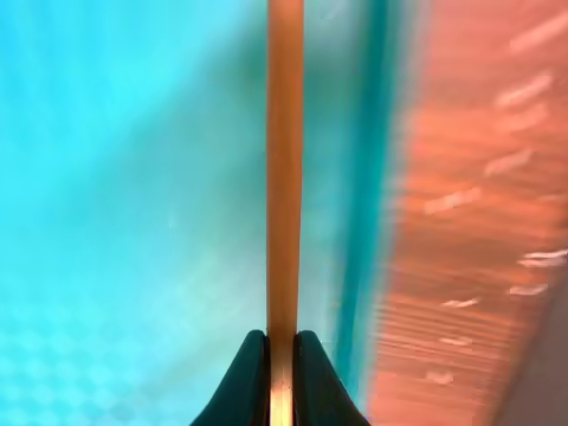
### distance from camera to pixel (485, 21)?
14.0 cm

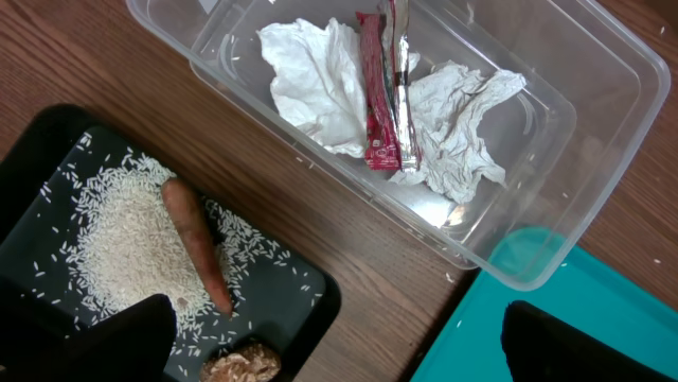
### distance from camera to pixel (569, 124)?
31.9 cm

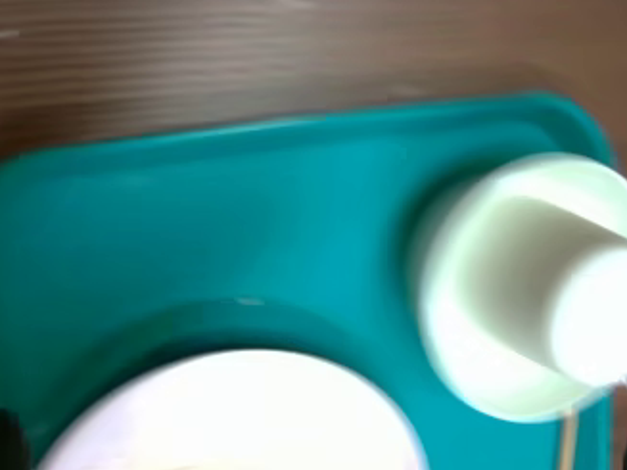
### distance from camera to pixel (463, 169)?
30.0 cm

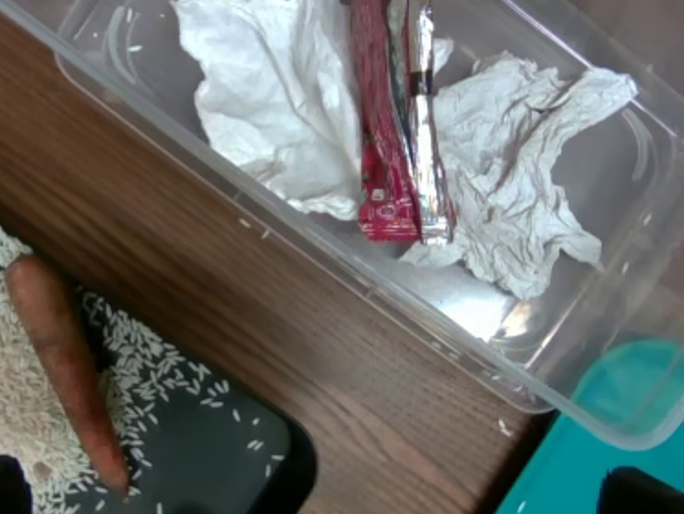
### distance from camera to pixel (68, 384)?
27.2 cm

